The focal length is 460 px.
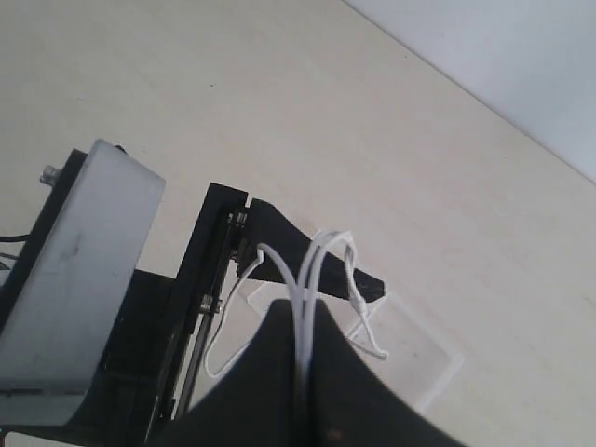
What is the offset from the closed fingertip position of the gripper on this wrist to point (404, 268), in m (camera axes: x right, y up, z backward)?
(0.113, -0.034, -0.358)

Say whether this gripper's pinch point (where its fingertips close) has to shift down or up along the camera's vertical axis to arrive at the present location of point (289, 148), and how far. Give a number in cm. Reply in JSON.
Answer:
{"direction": "up", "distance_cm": 9.7}

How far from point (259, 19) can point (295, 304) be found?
567mm

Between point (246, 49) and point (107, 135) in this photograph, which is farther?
point (246, 49)

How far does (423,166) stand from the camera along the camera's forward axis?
21.02 inches

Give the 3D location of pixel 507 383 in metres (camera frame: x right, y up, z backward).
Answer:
(0.199, -0.168, -0.439)

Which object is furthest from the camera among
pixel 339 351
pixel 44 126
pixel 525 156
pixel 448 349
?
pixel 525 156

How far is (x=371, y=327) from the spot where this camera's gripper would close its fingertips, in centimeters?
34.6

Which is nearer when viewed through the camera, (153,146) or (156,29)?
(153,146)

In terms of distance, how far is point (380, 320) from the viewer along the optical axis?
0.451 m

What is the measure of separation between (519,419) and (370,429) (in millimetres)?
443

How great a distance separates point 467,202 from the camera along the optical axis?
1.701 feet

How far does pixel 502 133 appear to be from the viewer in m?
0.565

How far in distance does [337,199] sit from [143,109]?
0.245 metres

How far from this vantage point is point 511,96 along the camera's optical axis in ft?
1.807

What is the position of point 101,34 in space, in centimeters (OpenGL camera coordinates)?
(-24.0, 21.0, -57.0)

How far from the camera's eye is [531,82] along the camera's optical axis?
519mm

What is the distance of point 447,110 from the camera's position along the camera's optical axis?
57.2 cm

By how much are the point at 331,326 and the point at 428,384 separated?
37.8 cm

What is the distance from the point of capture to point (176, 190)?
1.610 ft

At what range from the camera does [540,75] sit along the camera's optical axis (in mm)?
506

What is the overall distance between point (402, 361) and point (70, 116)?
1.436ft

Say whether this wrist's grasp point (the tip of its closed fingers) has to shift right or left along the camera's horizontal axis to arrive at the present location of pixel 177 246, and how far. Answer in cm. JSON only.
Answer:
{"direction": "left", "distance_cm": 12.0}

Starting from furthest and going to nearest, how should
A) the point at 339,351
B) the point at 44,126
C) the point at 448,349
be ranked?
the point at 44,126
the point at 448,349
the point at 339,351

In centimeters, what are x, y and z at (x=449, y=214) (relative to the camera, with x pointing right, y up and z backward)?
(16.9, -1.0, -51.0)

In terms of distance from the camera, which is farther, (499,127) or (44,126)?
(499,127)

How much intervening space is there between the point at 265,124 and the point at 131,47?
0.195 m
